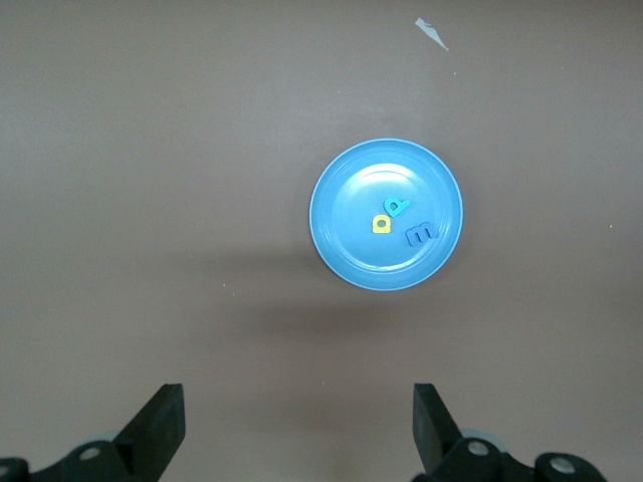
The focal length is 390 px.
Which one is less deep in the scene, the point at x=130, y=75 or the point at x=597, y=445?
The point at x=130, y=75 is closest.

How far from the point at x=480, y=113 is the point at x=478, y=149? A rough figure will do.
Roughly 45 mm in a straight line.

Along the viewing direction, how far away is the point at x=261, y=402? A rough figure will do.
It's 572 mm away.

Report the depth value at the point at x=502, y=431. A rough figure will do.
Looks like 574 mm.

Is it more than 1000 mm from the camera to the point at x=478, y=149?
Nope

